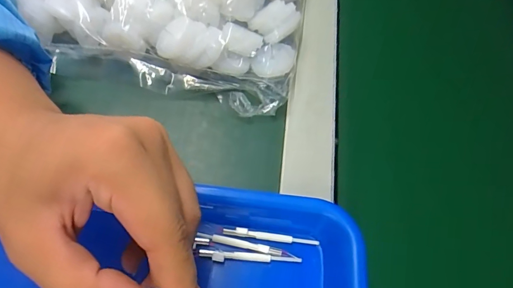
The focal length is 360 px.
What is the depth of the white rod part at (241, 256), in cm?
23.9
